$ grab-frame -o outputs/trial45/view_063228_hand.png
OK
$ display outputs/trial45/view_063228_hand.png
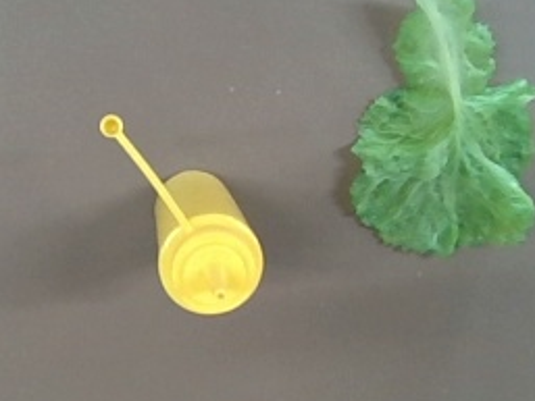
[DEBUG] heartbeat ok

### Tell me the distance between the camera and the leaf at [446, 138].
The leaf at [446, 138] sits about 50 centimetres away.

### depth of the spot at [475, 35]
About 49 centimetres.

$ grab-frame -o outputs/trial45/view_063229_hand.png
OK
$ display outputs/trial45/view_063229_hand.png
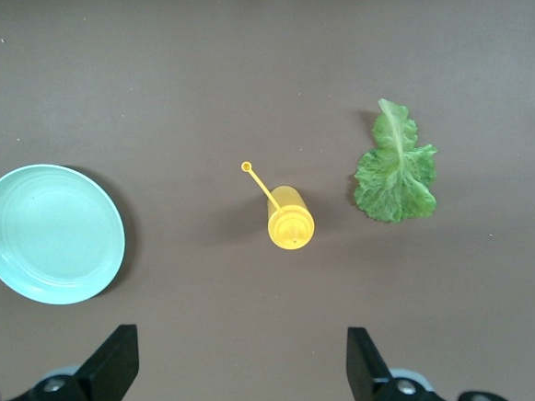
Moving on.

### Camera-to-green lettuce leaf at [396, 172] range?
Looks like 47 centimetres.

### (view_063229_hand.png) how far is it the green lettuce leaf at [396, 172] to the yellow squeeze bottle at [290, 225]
It's about 20 centimetres.

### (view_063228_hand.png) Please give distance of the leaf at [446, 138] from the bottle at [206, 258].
About 20 centimetres.

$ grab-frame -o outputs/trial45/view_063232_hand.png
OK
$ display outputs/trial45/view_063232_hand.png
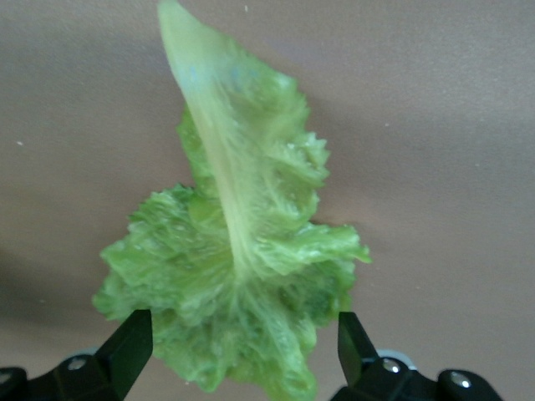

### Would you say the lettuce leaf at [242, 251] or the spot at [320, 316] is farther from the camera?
That's the spot at [320, 316].

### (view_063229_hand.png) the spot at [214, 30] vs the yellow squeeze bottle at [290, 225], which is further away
I think the spot at [214, 30].

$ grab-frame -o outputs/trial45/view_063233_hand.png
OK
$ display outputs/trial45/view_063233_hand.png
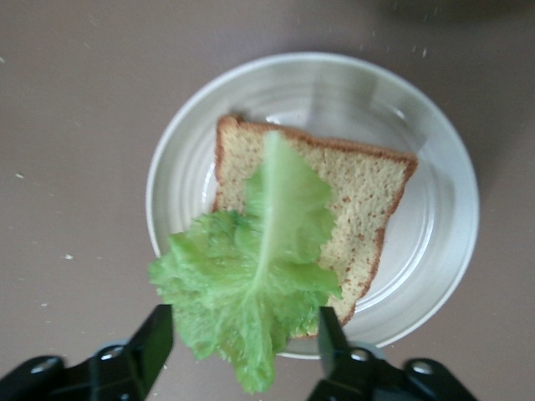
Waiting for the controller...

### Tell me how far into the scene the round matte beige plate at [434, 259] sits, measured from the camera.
Somewhere near 20 centimetres.

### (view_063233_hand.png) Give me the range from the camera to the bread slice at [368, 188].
19 centimetres or so.

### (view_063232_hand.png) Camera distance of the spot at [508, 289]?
About 16 centimetres.

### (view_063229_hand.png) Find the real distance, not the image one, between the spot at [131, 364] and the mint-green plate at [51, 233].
Somewhere around 44 centimetres.

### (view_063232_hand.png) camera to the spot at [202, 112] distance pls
The camera is 11 centimetres from the spot at [202, 112].

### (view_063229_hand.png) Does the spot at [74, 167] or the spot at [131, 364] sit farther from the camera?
It would be the spot at [74, 167].

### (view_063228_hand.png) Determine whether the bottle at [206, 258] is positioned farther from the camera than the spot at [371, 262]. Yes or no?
no

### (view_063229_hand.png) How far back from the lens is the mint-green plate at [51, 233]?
The mint-green plate at [51, 233] sits about 50 centimetres away.

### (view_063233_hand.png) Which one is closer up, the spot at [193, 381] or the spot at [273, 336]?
It looks like the spot at [273, 336] is nearer.

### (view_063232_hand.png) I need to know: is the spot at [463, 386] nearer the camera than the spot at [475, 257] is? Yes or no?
yes

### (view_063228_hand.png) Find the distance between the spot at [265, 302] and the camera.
About 52 centimetres.

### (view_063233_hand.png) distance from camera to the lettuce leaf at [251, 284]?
19 centimetres or so.

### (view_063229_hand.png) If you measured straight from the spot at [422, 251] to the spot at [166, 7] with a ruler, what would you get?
48 centimetres or so.

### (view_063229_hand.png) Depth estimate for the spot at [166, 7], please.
Depth: 45 centimetres.

